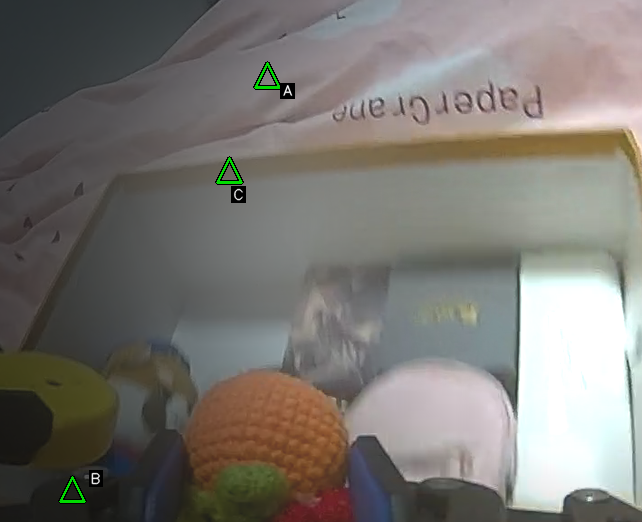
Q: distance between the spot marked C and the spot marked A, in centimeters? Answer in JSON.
{"estimate_cm": 25.7}
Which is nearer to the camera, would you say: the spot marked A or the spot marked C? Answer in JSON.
{"estimate": "spot marked C"}
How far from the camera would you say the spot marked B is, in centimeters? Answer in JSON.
{"estimate_cm": 9.2}
